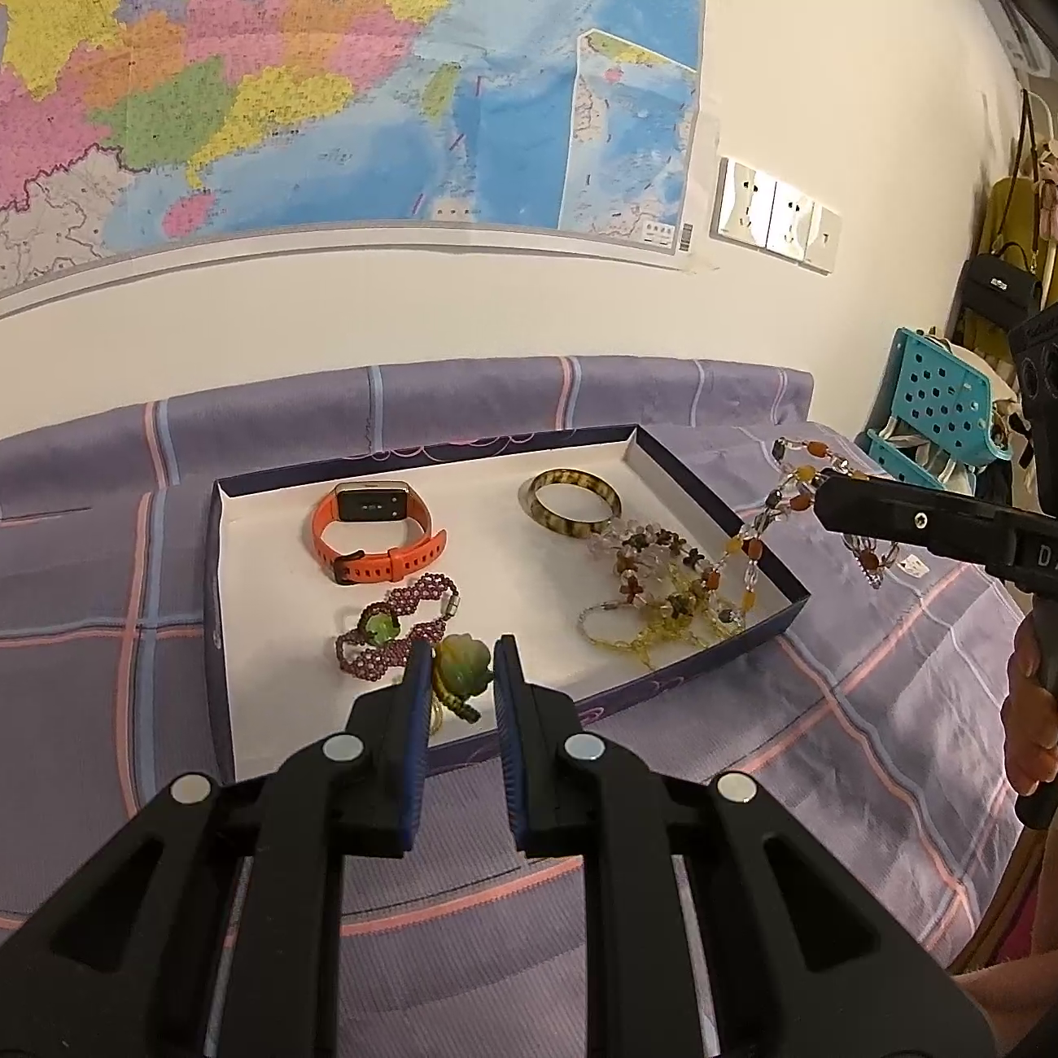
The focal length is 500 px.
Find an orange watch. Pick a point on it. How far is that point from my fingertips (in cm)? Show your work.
Where the fingertips would meet: at (457, 657), depth ~ 13.1 cm
Orange watch: at (354, 501), depth ~ 28.0 cm
Forward = object depth - fingertip depth = 28.0 - 13.1 = 14.9 cm
Right of the fingertips ~ -5.9 cm
Down from the fingertips ~ -4.9 cm
Total distance = sqrt(forward**2 + right**2 + down**2) = sqrt(14.9**2 + (-5.9)**2 + (-4.9)**2) = 16.8 cm
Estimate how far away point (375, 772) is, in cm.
7.6
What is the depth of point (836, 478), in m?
0.13
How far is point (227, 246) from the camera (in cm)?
27.3
